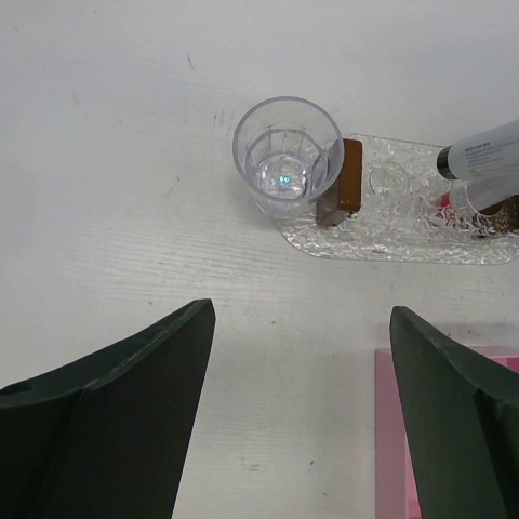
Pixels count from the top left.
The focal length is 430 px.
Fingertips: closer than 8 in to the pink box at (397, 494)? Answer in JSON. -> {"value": false}
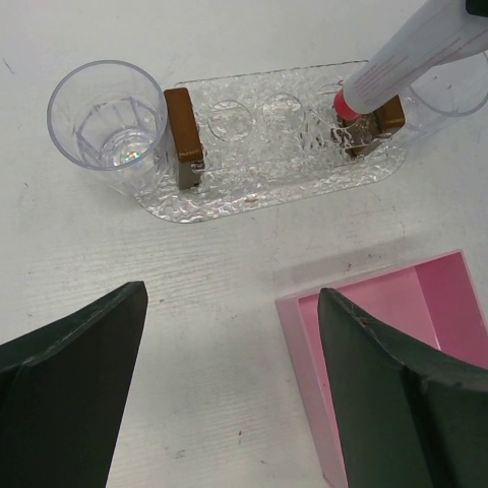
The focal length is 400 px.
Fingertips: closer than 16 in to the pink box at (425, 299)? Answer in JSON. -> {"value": true}
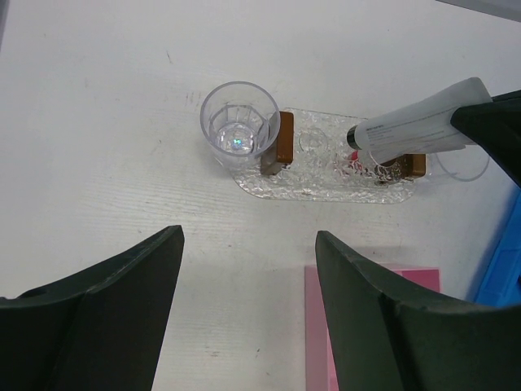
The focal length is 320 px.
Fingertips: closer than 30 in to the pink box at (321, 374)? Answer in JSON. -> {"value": true}
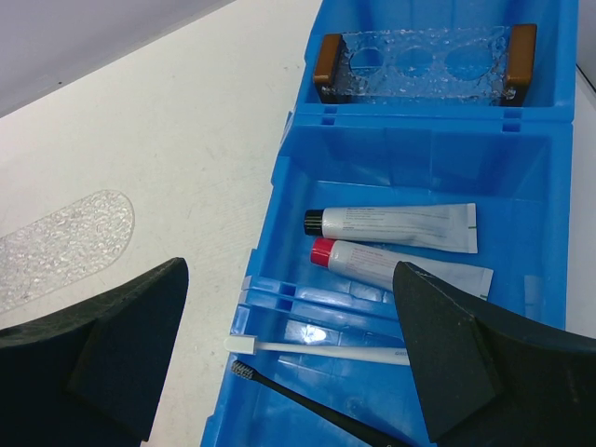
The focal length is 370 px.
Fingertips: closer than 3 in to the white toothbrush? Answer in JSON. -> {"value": false}
